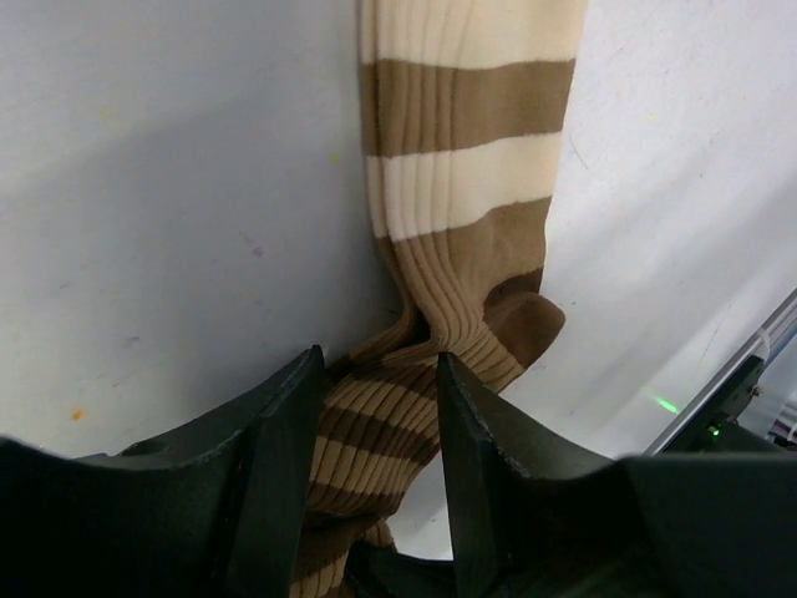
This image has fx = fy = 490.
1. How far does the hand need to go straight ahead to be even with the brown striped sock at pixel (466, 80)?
About 1.9 in.
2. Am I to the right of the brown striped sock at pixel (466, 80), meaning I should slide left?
No.
